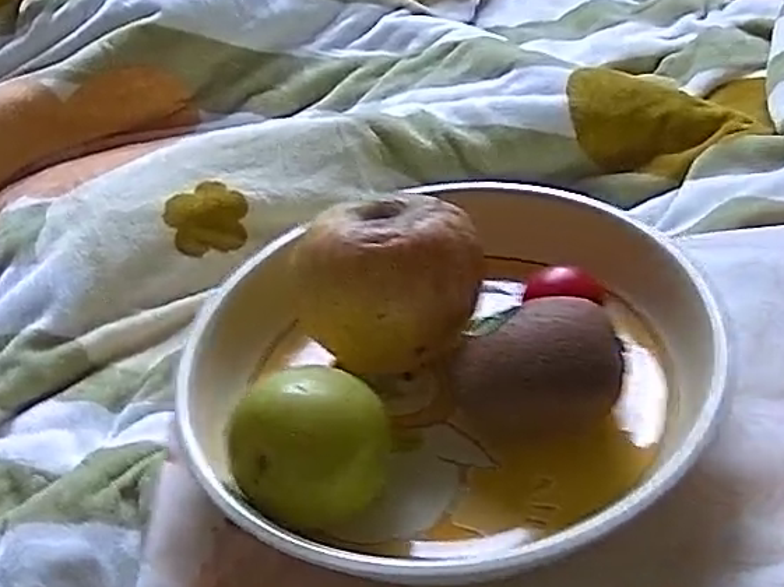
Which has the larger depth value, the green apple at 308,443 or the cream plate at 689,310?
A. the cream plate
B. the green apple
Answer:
A. the cream plate
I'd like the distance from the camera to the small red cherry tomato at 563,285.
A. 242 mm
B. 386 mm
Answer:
B. 386 mm
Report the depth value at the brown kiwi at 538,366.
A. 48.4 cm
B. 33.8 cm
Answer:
B. 33.8 cm
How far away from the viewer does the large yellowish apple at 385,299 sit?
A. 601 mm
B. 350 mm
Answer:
B. 350 mm
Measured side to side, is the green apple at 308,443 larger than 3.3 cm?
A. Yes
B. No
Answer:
A. Yes
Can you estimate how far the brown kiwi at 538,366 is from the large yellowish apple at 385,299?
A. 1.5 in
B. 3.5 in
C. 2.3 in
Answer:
C. 2.3 in
